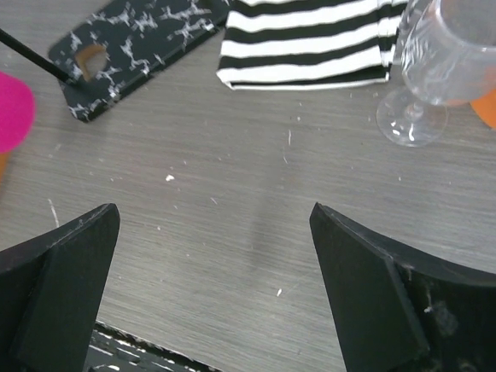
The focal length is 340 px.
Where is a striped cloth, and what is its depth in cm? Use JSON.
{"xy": [312, 26], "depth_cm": 39.7}
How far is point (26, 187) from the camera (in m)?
0.48
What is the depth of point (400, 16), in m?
0.36
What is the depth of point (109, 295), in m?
0.41
